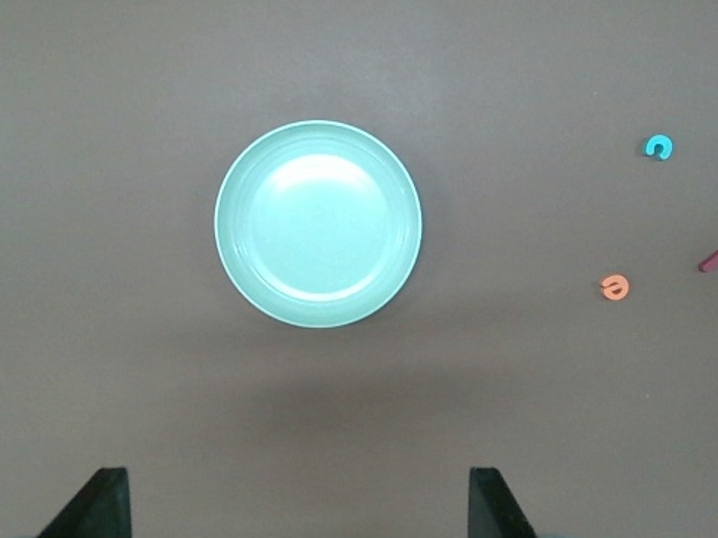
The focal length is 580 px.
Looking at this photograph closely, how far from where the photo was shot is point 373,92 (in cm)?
55.4

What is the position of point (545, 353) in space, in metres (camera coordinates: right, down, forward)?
(0.188, 0.086, 0.591)

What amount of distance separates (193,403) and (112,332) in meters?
0.112

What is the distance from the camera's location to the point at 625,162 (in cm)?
56.6

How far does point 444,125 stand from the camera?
1.835ft

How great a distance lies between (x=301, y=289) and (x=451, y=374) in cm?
17.6

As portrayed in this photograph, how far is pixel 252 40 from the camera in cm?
54.5

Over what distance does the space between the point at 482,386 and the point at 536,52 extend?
0.332 metres

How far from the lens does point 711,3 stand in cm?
54.7

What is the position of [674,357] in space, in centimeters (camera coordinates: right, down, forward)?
(31.9, 9.0, 59.3)

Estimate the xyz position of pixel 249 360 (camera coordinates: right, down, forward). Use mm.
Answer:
(-112, 94, 587)

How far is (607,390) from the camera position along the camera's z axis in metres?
0.597

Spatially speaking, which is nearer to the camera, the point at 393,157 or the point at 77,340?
the point at 393,157

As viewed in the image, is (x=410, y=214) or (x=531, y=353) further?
(x=531, y=353)

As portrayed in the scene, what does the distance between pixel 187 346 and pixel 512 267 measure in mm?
338

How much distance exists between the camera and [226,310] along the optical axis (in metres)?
0.581

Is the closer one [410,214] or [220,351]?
[410,214]

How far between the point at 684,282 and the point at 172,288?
0.514 m

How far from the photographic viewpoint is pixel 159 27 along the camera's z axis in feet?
1.779

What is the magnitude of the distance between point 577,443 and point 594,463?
0.091 feet

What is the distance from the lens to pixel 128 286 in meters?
0.576
